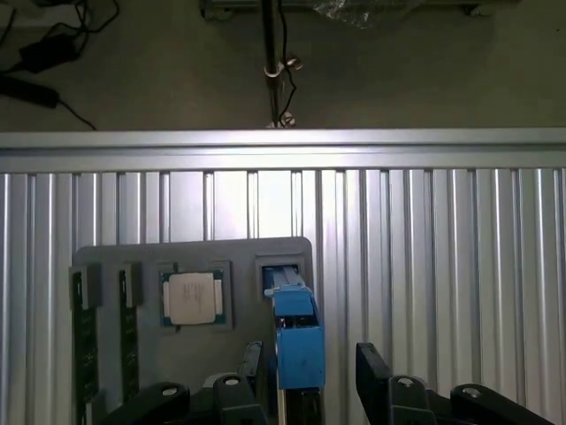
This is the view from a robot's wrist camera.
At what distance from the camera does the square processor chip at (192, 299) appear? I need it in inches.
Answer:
11.2 in
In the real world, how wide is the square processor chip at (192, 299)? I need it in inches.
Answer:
1.9 in
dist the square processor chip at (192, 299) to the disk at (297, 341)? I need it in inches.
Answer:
6.2 in
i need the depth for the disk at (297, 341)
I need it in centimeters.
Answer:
14.8 cm
